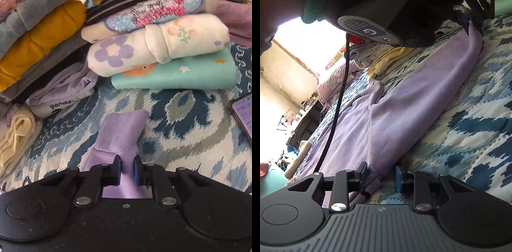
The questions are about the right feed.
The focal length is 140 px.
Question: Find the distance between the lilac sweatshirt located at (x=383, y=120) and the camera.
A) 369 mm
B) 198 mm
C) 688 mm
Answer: B

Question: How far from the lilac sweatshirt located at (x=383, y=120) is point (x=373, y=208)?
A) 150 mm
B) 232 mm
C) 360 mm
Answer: A

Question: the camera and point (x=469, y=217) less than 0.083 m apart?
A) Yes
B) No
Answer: A

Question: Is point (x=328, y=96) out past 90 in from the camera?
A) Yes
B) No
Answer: B

